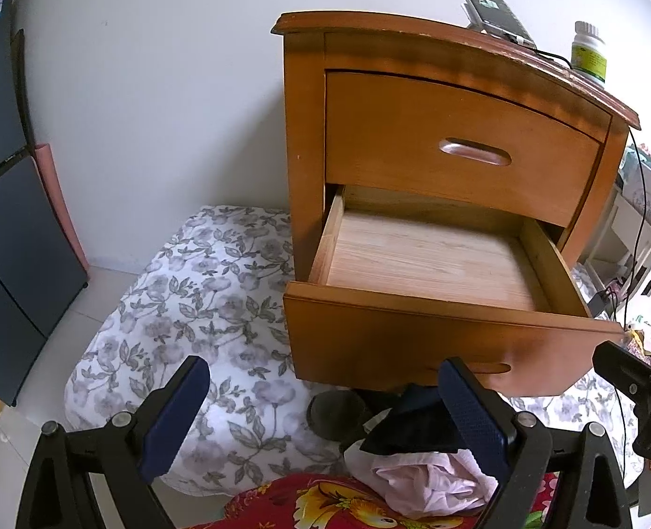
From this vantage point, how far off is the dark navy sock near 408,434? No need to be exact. 10 inches
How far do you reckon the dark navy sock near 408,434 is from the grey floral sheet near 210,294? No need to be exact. 19 inches
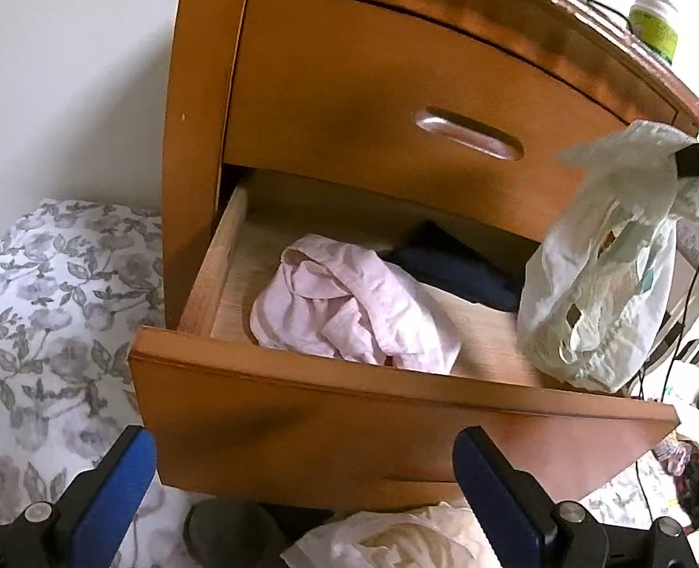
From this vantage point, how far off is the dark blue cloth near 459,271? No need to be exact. 17 inches
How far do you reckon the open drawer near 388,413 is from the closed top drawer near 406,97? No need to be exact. 9 inches
